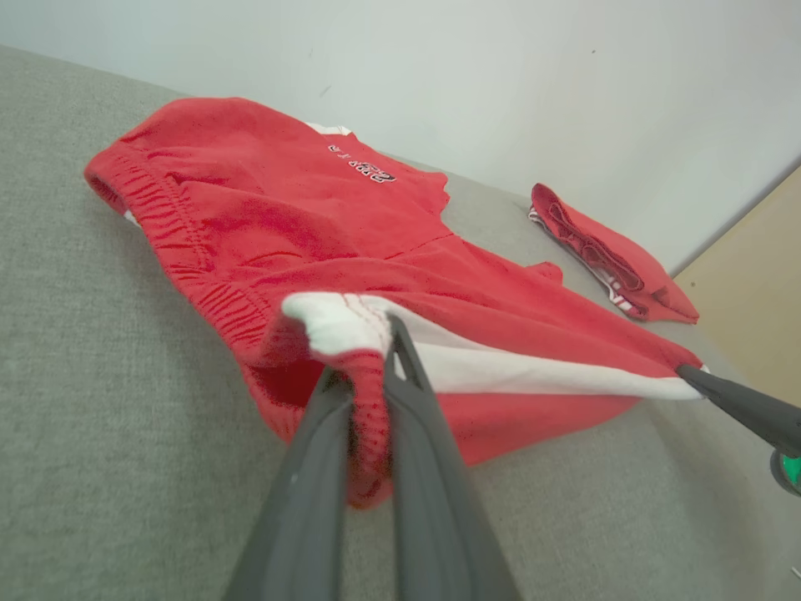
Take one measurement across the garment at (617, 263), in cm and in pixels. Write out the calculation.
True span ≈ 21.9 cm
Edge pixels: (538, 183), (673, 320)
Span in pixels = √((673 − 538)² + (320 − 183)²) = 192 px
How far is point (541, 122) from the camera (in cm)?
67.5
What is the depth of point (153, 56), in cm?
43.7
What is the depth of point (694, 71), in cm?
68.5
